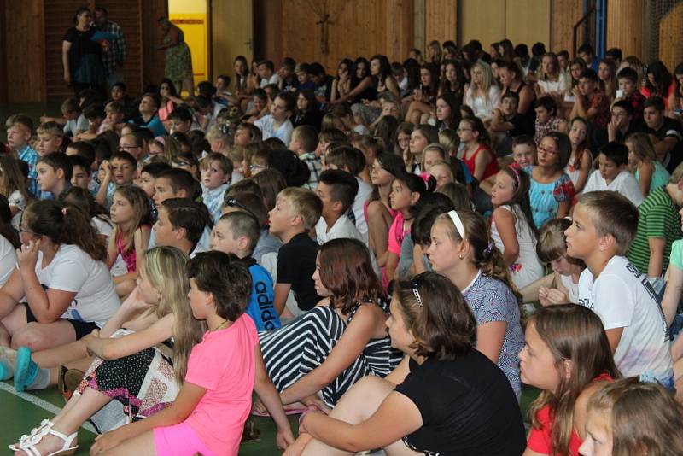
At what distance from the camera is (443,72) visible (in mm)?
13617

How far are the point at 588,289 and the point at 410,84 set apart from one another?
1040cm

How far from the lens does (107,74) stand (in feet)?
48.1

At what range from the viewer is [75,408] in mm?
4223

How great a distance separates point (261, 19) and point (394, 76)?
7056 millimetres

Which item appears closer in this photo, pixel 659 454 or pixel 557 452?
pixel 659 454

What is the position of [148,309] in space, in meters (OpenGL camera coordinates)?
(-0.92, -0.39, -4.77)

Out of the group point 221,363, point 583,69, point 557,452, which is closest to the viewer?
point 557,452

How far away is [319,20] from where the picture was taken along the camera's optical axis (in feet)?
67.4

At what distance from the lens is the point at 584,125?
8867 mm

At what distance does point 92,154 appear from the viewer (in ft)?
29.4

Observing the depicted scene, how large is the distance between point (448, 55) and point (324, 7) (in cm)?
533

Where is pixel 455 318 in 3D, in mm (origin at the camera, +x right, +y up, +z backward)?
(379, -300, -3334)

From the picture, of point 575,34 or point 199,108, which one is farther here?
point 575,34

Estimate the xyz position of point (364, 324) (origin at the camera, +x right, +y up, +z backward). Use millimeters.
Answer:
(97, -415, -4297)

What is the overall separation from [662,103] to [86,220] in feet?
20.8

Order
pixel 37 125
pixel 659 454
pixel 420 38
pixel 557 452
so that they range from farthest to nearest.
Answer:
pixel 420 38
pixel 37 125
pixel 557 452
pixel 659 454

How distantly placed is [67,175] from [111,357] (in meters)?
3.84

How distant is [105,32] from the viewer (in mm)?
14742

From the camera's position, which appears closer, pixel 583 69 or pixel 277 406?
pixel 277 406

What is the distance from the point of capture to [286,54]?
20844 millimetres

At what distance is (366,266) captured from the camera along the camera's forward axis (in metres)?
4.36

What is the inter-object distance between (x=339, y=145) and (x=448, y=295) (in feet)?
15.9
